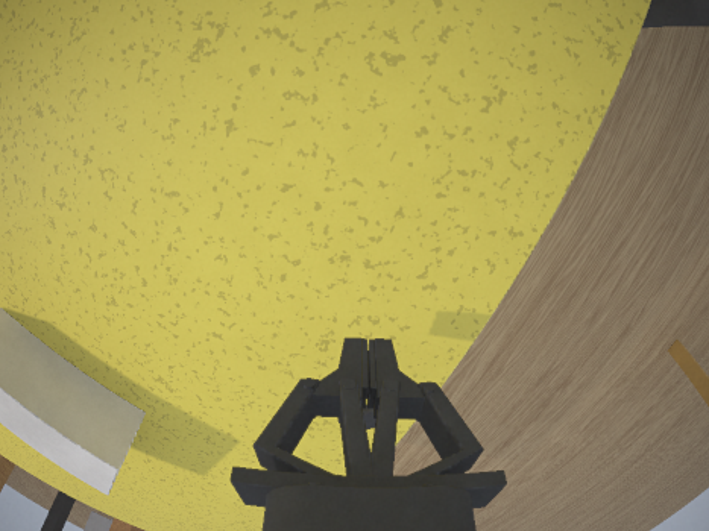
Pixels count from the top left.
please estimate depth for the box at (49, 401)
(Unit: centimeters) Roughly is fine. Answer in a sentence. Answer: The z-distance from the camera to the box at (49, 401) is 18 centimeters.
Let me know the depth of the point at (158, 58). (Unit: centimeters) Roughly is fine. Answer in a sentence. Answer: Looking through the camera, the point at (158, 58) is about 12 centimeters away.
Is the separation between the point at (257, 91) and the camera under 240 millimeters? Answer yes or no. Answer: yes
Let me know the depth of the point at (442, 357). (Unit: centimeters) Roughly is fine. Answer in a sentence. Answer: The range from the camera to the point at (442, 357) is 19 centimeters.
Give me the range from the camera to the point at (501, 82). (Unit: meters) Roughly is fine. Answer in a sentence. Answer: The camera sees the point at (501, 82) at a depth of 0.13 meters.
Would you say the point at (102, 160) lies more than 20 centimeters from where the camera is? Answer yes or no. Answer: no
